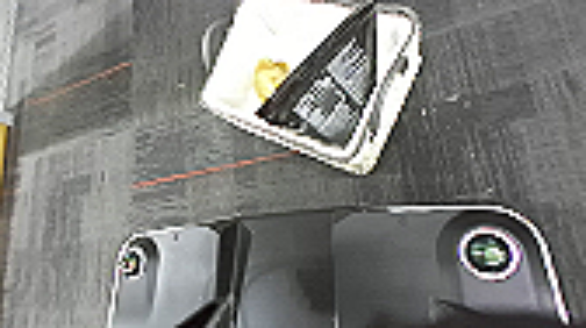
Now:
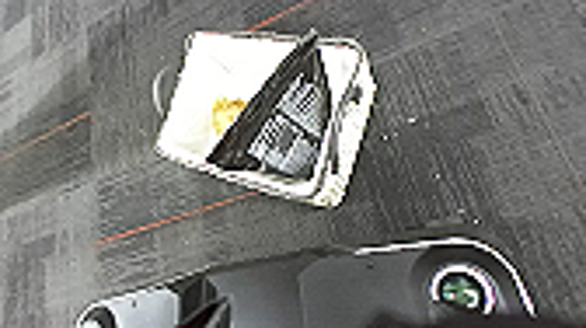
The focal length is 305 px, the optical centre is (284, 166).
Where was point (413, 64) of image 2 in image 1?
[463, 41]
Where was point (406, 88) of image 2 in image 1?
[452, 65]
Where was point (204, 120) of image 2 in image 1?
[245, 78]
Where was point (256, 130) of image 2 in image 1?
[304, 89]
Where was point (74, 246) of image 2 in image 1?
[110, 187]
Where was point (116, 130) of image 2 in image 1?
[156, 82]
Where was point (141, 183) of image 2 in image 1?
[177, 134]
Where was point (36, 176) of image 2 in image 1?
[77, 118]
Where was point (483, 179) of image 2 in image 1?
[517, 162]
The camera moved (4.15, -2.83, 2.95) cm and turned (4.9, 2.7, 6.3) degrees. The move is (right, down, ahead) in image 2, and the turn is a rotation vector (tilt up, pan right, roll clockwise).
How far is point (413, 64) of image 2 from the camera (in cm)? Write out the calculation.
In image 1: (463, 41)
Lens distortion: small
With the camera's turn undone = (463, 41) rotated by (-4.9, -2.7, -6.3) degrees = (426, 56)
Shift in x = 426 - 413 = 13 px
Pixels from centre = 426 - 284 = 142 px
Depth = (focal length · move right - pixels from centre · move ahead) / shift = (305 · 4.15 - 142 · 2.95) / 13 = (1265.75 - 418.9) / 13 = 846.85 / 13 = 65.1 cm
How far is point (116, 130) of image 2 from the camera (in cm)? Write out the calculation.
In image 1: (156, 82)
Lens distortion: small
With the camera's turn undone = (156, 82) rotated by (-4.9, -2.7, -6.3) degrees = (134, 123)
Shift in x = 134 - 116 = 18 px
Pixels from centre = 134 - 284 = -150 px
Depth = (focal length · move right - pixels from centre · move ahead) / shift = (305 · 4.15 - (-150) · 2.95) / 18 = (1265.75 - (-442.5)) / 18 = 1708.25 / 18 = 94.9 cm
